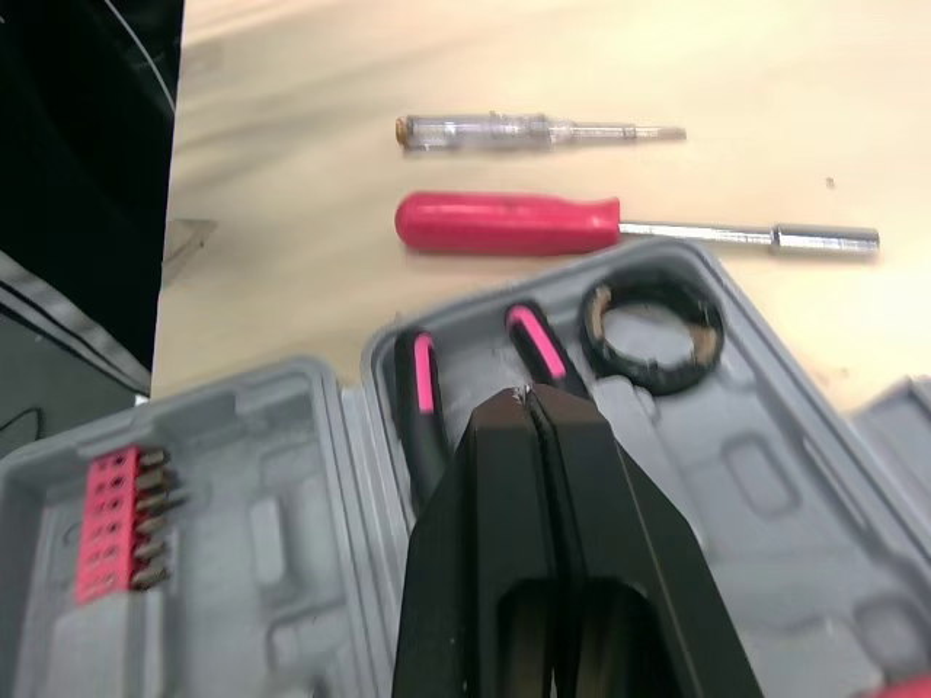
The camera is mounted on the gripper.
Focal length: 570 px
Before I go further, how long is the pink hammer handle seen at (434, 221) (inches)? Estimated 3.4 in.
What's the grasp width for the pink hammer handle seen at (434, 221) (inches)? About 0.9 in, judging by the image.
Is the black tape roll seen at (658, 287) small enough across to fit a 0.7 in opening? no
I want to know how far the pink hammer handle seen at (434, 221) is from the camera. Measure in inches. Its depth is about 8.9 in.
